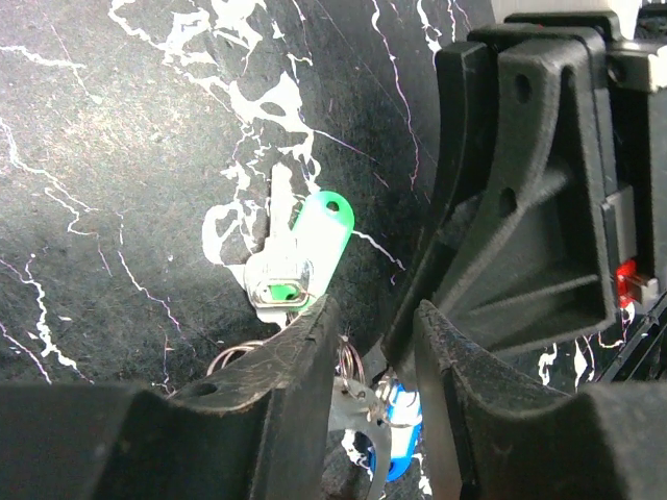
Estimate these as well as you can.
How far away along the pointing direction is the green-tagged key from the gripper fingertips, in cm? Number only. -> 4.2
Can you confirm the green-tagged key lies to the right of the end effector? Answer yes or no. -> No
